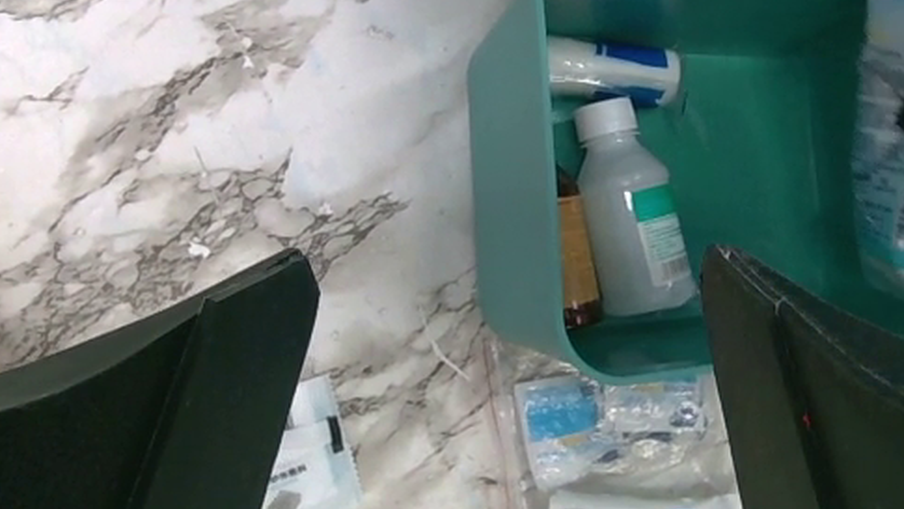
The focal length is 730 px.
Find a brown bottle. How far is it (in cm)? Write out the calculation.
Location: (582, 297)
Edge pixels: (575, 180), (583, 326)
Span in the image = sqrt((583 - 575)**2 + (326 - 180)**2) = 146 px
True span ~ 6.5 cm
Distance from the camera = focal length * true span / span in the image = 730 * 6.5 / 146 = 32.5 cm
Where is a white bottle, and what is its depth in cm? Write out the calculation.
Location: (640, 256)
Edge pixels: (609, 99), (652, 309)
Span in the image = sqrt((652 - 609)**2 + (309 - 99)**2) = 214 px
True span ~ 9.8 cm
Distance from the camera = focal length * true span / span in the image = 730 * 9.8 / 214 = 33.4 cm
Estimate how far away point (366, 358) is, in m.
0.330
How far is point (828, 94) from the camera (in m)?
0.410
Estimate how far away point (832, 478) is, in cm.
8.6
